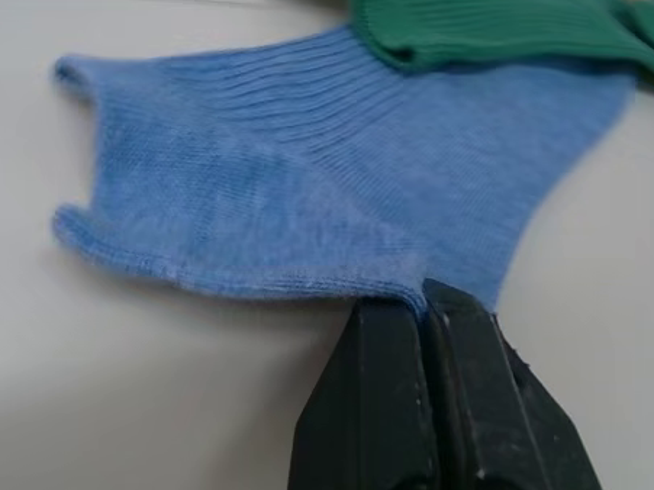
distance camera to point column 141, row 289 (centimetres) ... 10.0
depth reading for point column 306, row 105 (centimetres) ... 14.3
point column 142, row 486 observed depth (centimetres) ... 8.5
